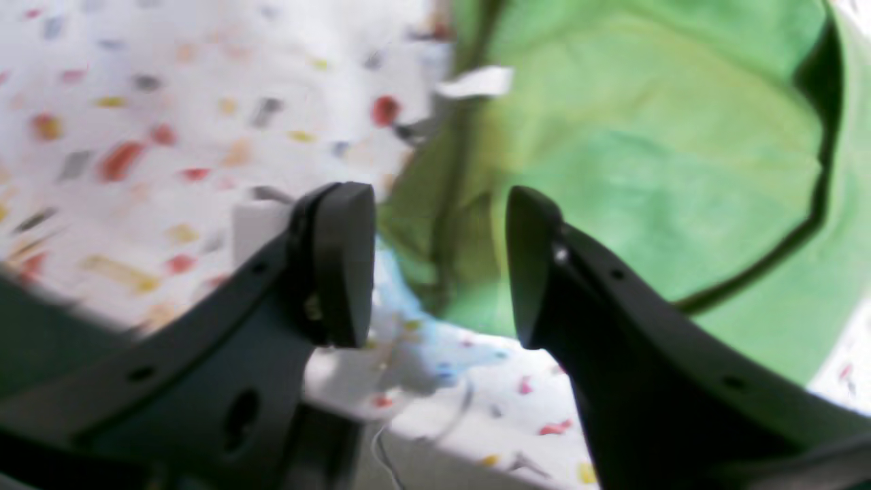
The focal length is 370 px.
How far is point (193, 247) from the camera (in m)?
0.16
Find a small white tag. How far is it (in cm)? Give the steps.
Position in the image: (485, 82)
Edge pixels: (439, 84), (512, 80)
Size in pixels = sqrt((512 - 439)**2 + (84 - 80)**2) = 73 px
Real size ~ 3.1 cm
Distance = focal length * real size / size in pixels = 370 * 3.1 / 73 = 15.7 cm
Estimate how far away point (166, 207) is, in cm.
15.9
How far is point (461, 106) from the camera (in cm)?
15.4
